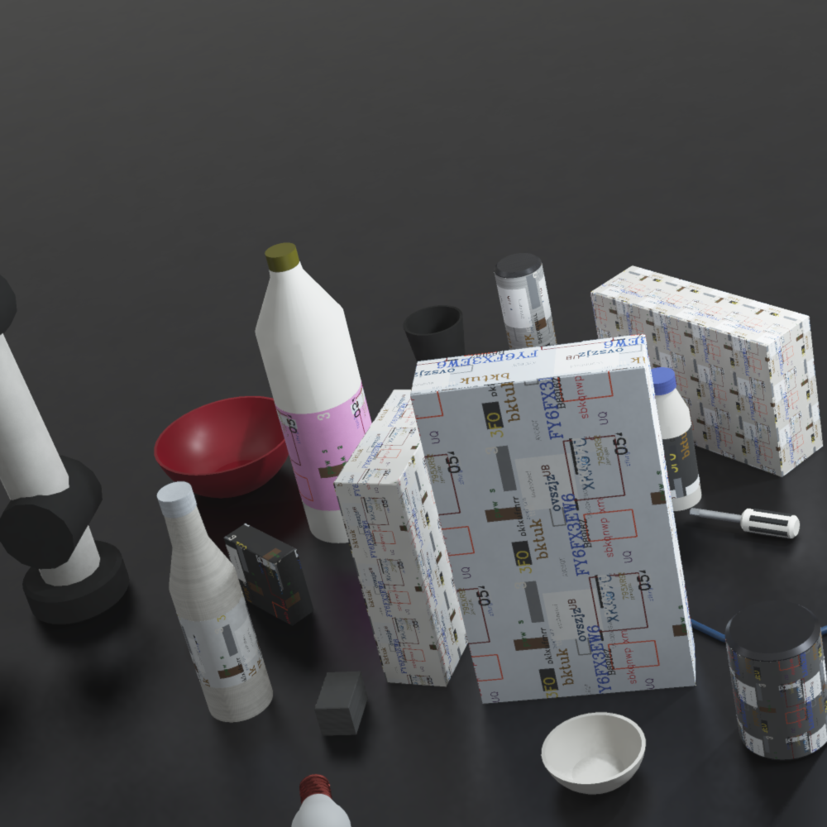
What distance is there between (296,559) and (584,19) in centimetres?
156.7

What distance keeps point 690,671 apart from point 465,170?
1197 millimetres

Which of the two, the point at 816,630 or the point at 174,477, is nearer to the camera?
the point at 816,630

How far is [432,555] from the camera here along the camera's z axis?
63.44 inches

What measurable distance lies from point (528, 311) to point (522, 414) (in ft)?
1.938

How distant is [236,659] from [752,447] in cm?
55.8

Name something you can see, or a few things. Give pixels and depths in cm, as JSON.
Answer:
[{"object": "can", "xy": [778, 679], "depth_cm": 143.2}, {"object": "bulb", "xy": [318, 805], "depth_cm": 147.5}]

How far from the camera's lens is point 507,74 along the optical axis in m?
2.905

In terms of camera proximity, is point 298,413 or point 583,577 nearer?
point 583,577

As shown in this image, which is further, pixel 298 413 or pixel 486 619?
pixel 298 413

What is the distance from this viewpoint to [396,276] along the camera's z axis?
7.775ft

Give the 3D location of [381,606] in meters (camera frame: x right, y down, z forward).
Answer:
(-0.028, 0.168, 1.617)

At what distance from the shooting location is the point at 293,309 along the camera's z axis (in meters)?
1.755

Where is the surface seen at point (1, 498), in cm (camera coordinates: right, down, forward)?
(-46.5, 9.6, 209.0)

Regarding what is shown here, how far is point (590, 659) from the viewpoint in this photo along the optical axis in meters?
1.575

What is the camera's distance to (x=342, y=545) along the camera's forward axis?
1.870m

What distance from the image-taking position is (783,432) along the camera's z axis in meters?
1.797

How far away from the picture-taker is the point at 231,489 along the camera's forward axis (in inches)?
76.73
